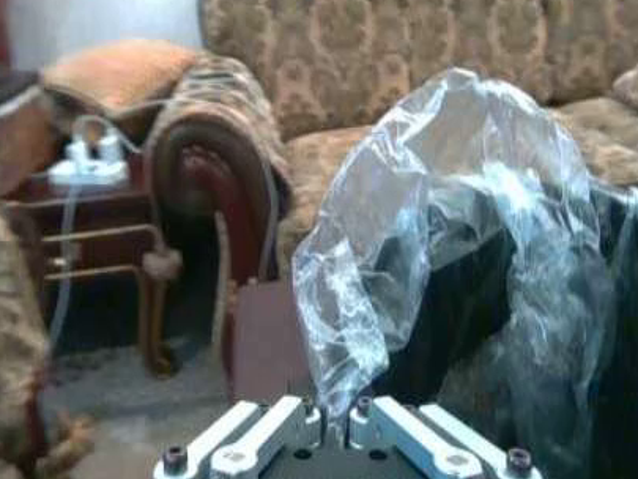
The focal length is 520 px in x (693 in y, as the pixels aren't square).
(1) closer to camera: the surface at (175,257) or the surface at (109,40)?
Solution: Should be the surface at (175,257).
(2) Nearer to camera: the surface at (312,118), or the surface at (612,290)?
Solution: The surface at (612,290), it seems.
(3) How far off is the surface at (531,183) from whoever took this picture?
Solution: Depth: 0.8 ft.
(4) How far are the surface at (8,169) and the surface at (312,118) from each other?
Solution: I get 3.3 ft.
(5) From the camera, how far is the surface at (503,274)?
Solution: The surface at (503,274) sits about 0.7 ft away.
